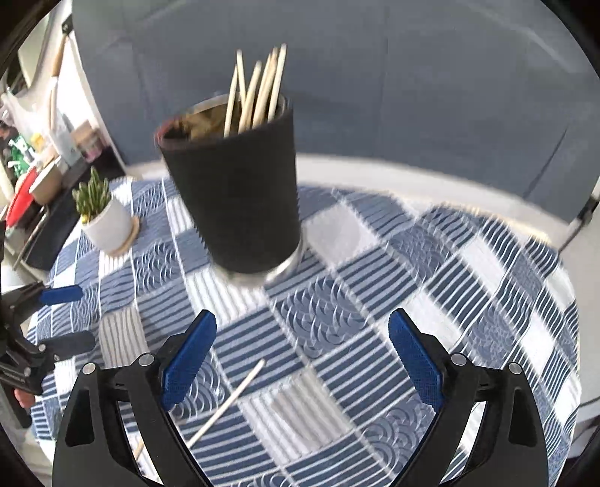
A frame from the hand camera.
How do point (238, 106) and point (450, 370) compare, which is closer to the camera?
(A) point (450, 370) (B) point (238, 106)
=> A
Report the depth value at point (303, 351).
(A) 122 millimeters (B) 195 millimeters (C) 76 millimeters (D) 48 millimeters
=> B
From the camera, how far is point (310, 338)?
(A) 711 millimeters (B) 380 millimeters (C) 1332 millimeters (D) 203 millimeters
=> D
From where this photo was taken, how far away is point (488, 295)?
(A) 972 millimeters (B) 207 millimeters (C) 347 millimeters (D) 580 millimeters
=> B
please estimate depth for point (426, 147)
(A) 292 millimeters (B) 140 millimeters
=> A
Depth to point (217, 70), please.
(A) 247 millimeters (B) 151 millimeters (C) 92 millimeters
=> A
Q: distance between point (450, 370) and point (217, 70)?
(A) 832 millimeters (B) 396 millimeters (C) 1746 millimeters (D) 189 millimeters
=> B
